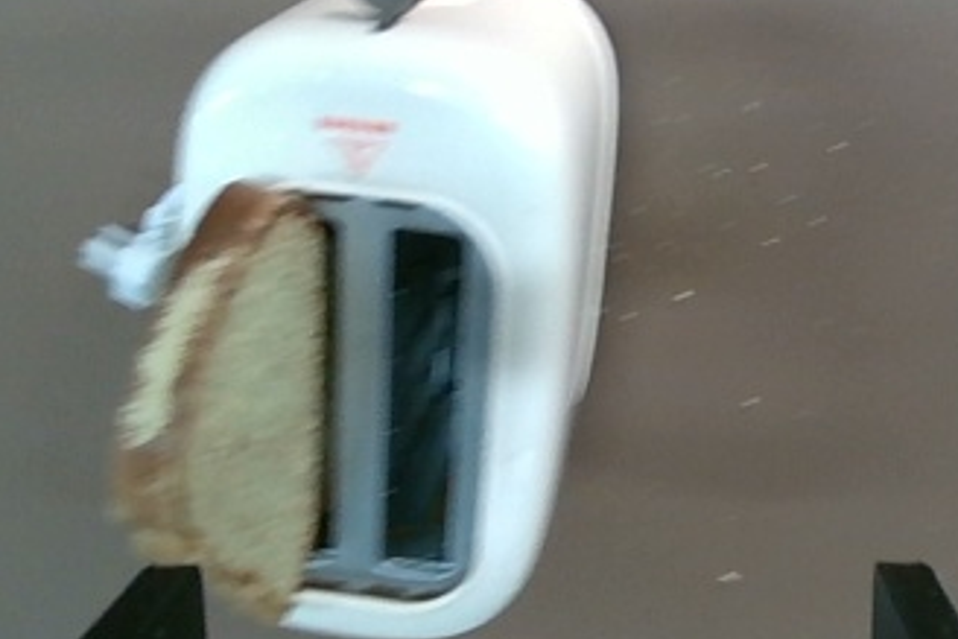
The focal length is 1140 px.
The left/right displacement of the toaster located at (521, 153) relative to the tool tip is 18 mm to the left.
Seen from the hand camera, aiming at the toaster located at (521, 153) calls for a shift up.
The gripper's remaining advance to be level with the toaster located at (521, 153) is 186 mm.
